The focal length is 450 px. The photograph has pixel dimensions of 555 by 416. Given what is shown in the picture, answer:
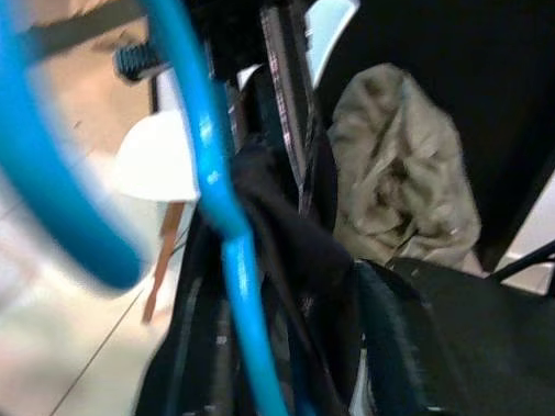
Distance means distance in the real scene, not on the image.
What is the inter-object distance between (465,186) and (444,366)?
950 mm

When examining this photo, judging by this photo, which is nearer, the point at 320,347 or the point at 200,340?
the point at 200,340

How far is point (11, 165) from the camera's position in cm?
7.2

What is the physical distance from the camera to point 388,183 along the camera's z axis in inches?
38.73

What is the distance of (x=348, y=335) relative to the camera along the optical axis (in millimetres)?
111

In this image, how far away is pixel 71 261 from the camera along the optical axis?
7.8 centimetres

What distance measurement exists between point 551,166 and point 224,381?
1.24m

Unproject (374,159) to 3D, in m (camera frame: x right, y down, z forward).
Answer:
(0.206, -0.105, 0.965)

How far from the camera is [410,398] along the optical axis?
7.0cm

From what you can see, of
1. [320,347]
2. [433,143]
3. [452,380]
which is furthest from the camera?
[433,143]

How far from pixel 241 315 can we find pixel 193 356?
11 mm

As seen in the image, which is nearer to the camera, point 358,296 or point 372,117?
point 358,296

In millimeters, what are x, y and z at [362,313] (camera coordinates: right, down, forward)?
(17, 21, 90)

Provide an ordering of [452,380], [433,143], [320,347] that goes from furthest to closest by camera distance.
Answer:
[433,143], [320,347], [452,380]

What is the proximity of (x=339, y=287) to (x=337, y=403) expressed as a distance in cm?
2.9

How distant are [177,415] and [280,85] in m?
0.09

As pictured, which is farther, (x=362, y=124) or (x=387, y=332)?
(x=362, y=124)

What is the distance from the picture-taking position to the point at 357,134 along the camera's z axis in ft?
3.40

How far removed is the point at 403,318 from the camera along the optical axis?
0.08 m

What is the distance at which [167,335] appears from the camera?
73 mm

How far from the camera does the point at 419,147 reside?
3.274ft

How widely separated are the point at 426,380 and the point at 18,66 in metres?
0.08

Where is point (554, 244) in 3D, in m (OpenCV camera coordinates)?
(0.491, 0.064, 0.805)
